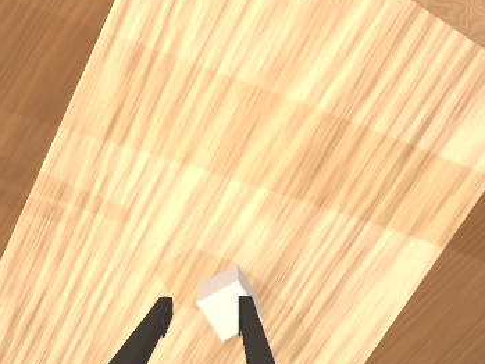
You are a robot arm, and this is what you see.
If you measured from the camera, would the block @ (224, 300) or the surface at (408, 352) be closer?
block @ (224, 300)
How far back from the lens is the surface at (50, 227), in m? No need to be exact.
0.22
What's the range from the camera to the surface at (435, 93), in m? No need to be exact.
0.21
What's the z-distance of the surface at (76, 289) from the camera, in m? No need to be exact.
0.22
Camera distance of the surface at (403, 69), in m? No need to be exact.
0.21
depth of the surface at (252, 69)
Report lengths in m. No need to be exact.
0.21
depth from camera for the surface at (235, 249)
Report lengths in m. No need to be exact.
0.22
